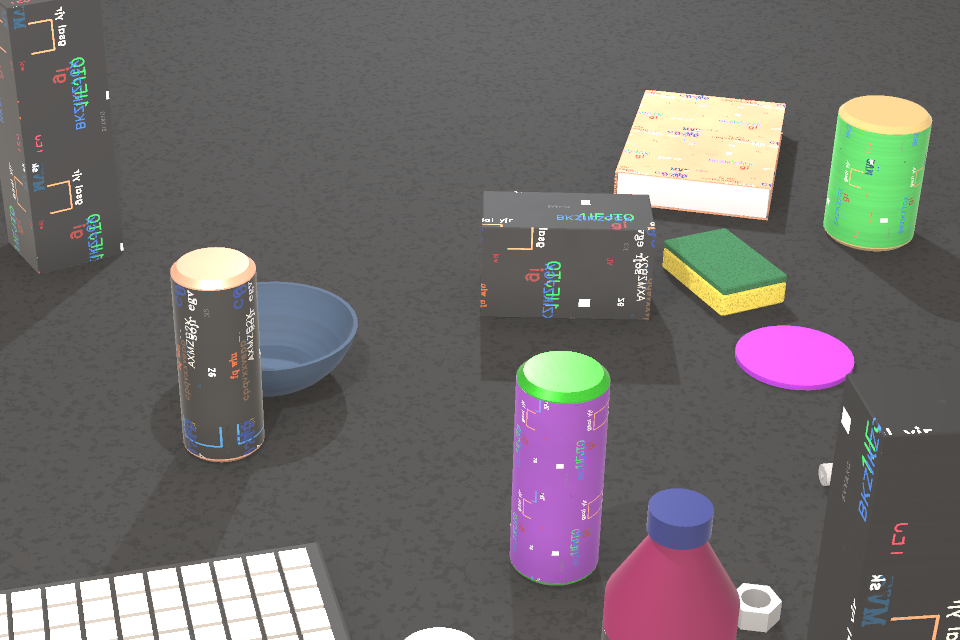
**Question:** From where this photo was taken, how far away is the coaster seen at x=794, y=357? Measure in cm.
**Answer:** 122

**Question:** How far away from the viewer does the book seen at x=703, y=154 sit? Measure in cm.
**Answer:** 147

**Question:** Looking at this photo, what's the depth of the box seen at x=566, y=255? Measure in cm.
**Answer:** 124

**Question:** What is the distance between the camera and the sponge seen at x=724, y=271? Measure in cm.
**Answer:** 129

**Question:** depth of the point at x=317, y=611
Measure in cm.
**Answer:** 94

